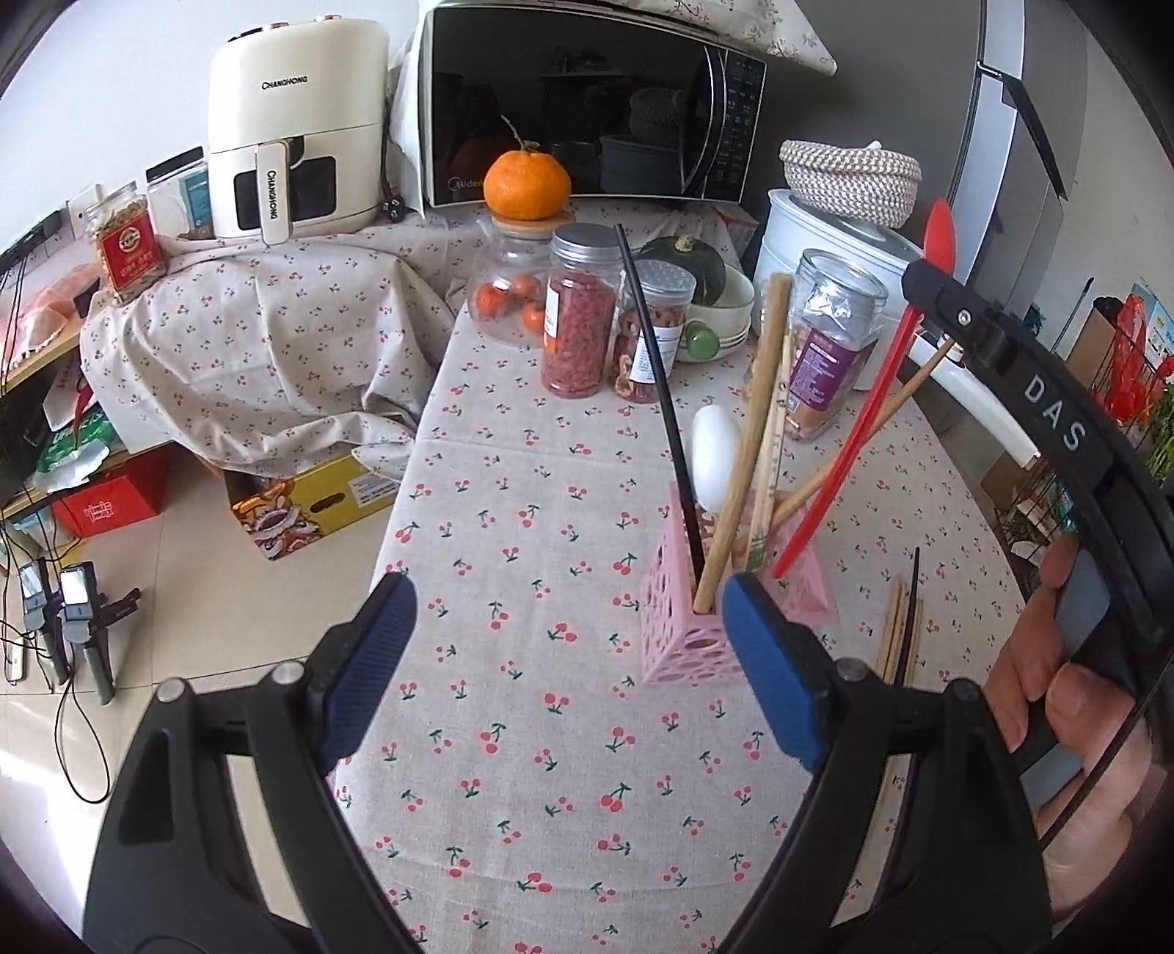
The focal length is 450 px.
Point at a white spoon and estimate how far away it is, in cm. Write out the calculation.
Position in the image: (714, 453)
Opposite edges: (715, 404), (715, 514)
Size in the image = 514 - 404 = 110 px
Physical size ~ 5.3 cm
Depth = focal length * physical size / size in the image = 450 * 5.3 / 110 = 21.7 cm
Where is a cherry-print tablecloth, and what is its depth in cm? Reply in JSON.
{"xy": [515, 734], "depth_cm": 21.2}
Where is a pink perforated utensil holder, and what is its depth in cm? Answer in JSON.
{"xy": [688, 622], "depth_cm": 16.6}
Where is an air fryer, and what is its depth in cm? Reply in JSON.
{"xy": [294, 123], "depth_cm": 31.7}
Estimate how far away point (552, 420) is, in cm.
38.2
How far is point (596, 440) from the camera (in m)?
0.370
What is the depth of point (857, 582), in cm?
28.9
